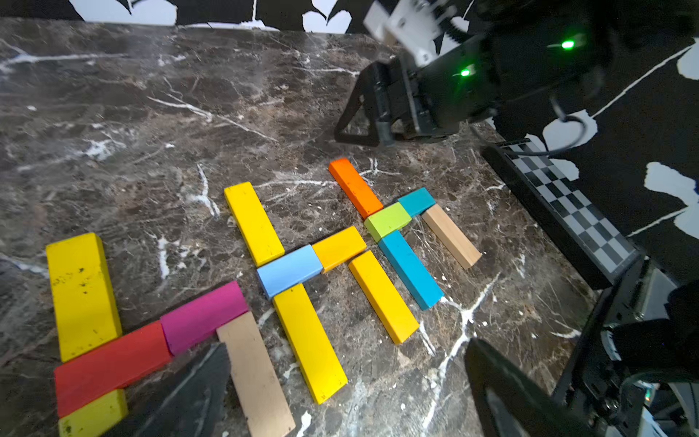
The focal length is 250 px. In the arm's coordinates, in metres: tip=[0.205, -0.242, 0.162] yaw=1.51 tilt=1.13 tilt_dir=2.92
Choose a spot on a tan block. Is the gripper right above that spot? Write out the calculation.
Tan block: pixel (256, 374)
Spot straight below the gripper: (290, 381)
Error right in the image ≈ -0.028 m
Error up in the image ≈ 0.002 m
Image right, in the arm's axes = (cos(yaw), sin(yaw)) = (cos(1.51), sin(1.51)) = (0.061, 0.998)
Image up, in the arm's axes = (-sin(yaw), cos(yaw)) = (-0.998, 0.061)
Move = error right · image right + error up · image up = -0.028 · (0.061, 0.998) + 0.002 · (-0.998, 0.061) = (-0.004, -0.028) m
Goal = tip + move = (0.205, -0.242) + (-0.004, -0.028) = (0.201, -0.270) m
Distance to move = √((-0.004)² + (-0.028)²) = 0.028 m
Lined up (within 0.02 m)? 0.028 ≥ 0.02, so no
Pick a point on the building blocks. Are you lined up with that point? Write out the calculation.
Building blocks: pixel (287, 270)
Spot straight below the gripper: (290, 381)
Error right in the image ≈ -0.016 m
Error up in the image ≈ 0.086 m
Image right, in the arm's axes = (cos(yaw), sin(yaw)) = (cos(1.51), sin(1.51)) = (0.061, 0.998)
Image up, in the arm's axes = (-sin(yaw), cos(yaw)) = (-0.998, 0.061)
Move = error right · image right + error up · image up = -0.016 · (0.061, 0.998) + 0.086 · (-0.998, 0.061) = (-0.087, -0.011) m
Goal = tip + move = (0.205, -0.242) + (-0.087, -0.011) = (0.118, -0.253) m
Distance to move = √((-0.087)² + (-0.011)²) = 0.088 m
Lined up (within 0.02 m)? 0.088 ≥ 0.02, so no
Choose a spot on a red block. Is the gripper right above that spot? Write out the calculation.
Red block: pixel (109, 365)
Spot straight below the gripper: (290, 381)
Error right in the image ≈ -0.128 m
Error up in the image ≈ 0.006 m
Image right, in the arm's axes = (cos(yaw), sin(yaw)) = (cos(1.51), sin(1.51)) = (0.061, 0.998)
Image up, in the arm's axes = (-sin(yaw), cos(yaw)) = (-0.998, 0.061)
Move = error right · image right + error up · image up = -0.128 · (0.061, 0.998) + 0.006 · (-0.998, 0.061) = (-0.014, -0.127) m
Goal = tip + move = (0.205, -0.242) + (-0.014, -0.127) = (0.191, -0.369) m
Distance to move = √((-0.014)² + (-0.127)²) = 0.128 m
Lined up (within 0.02 m)? 0.128 ≥ 0.02, so no
